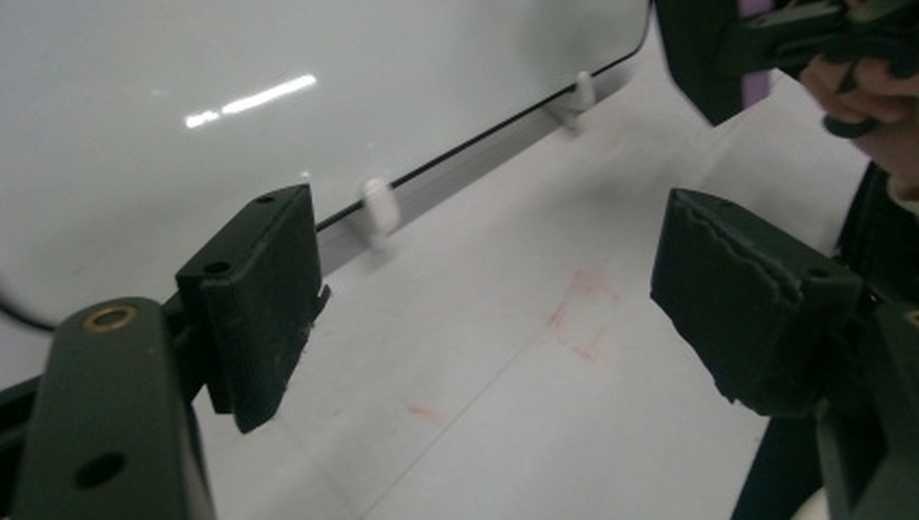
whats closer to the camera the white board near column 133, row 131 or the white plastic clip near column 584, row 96 The white board
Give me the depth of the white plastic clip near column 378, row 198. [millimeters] Around 191 mm
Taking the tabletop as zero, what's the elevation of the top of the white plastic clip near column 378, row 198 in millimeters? Around 34 mm
